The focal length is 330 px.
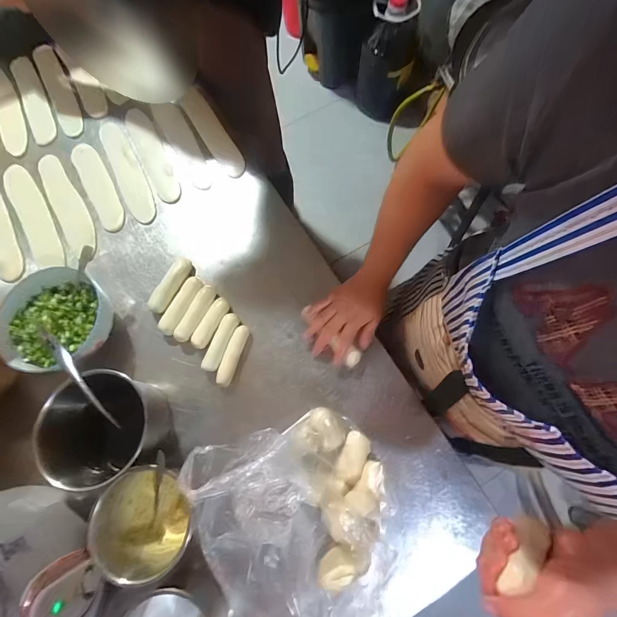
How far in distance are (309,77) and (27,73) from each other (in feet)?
4.923

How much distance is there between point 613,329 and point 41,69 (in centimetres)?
116.5

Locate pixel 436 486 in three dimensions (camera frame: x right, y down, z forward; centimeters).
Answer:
(19.4, 27.0, 49.4)

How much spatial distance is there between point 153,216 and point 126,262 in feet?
0.347

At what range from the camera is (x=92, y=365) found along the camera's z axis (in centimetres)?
59.8

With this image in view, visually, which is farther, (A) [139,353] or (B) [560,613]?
(A) [139,353]

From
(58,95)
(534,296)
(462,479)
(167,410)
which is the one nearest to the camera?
(534,296)

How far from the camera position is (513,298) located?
22.0 cm

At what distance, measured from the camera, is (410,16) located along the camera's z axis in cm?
148.5

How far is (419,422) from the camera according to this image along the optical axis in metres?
0.531

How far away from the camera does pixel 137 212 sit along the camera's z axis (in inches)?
25.76

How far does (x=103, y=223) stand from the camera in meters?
0.644

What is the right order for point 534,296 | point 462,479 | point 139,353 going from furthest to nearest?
point 139,353 → point 462,479 → point 534,296

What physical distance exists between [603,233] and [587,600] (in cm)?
29.4

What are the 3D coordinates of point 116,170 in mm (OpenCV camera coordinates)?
(-411, -296, 697)

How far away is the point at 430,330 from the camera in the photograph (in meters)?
0.474

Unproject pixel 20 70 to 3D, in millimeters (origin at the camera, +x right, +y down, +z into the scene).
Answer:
(-682, -562, 771)

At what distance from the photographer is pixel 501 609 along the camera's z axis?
0.278m

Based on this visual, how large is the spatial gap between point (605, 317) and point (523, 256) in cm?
5.4

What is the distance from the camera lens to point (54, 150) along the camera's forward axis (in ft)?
2.403

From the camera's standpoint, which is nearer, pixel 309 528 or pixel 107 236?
pixel 309 528

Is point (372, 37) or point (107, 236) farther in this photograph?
point (372, 37)

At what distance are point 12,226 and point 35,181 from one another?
0.381 ft
